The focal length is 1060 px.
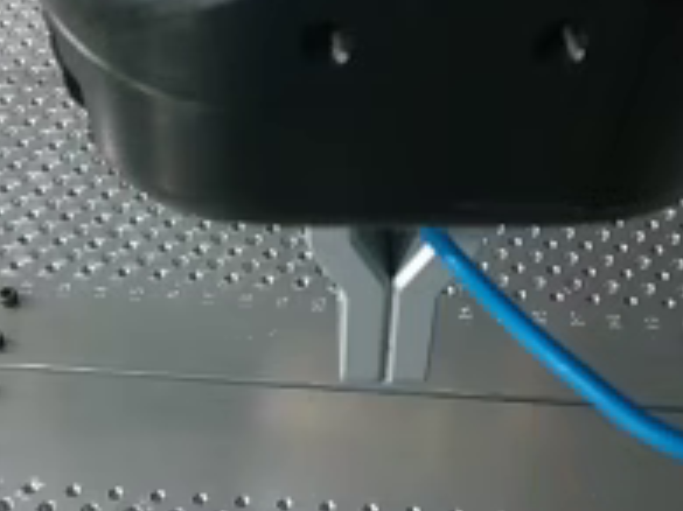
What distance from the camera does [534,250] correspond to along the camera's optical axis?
612 millimetres

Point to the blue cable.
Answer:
[674, 435]

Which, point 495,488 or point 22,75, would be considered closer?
point 495,488

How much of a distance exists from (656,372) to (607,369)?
2.5 centimetres

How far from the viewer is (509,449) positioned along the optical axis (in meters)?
0.519

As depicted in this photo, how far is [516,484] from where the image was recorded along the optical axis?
0.506m

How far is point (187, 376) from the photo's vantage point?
0.540m

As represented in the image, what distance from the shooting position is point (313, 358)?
1.810 ft

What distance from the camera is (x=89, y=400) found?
1.728 feet

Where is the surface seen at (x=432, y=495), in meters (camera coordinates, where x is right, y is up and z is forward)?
(0.043, -0.113, 0.500)

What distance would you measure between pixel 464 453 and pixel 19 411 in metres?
0.220

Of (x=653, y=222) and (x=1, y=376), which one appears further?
(x=653, y=222)

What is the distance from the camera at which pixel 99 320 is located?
0.562 meters

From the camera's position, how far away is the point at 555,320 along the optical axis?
22.71 inches

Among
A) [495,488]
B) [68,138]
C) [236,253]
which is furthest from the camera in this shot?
[68,138]

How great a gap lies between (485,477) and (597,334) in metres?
0.114

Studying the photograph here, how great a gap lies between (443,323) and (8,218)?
0.841ft

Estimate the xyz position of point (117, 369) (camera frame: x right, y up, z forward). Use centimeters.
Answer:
(-11.5, -5.8, 54.1)
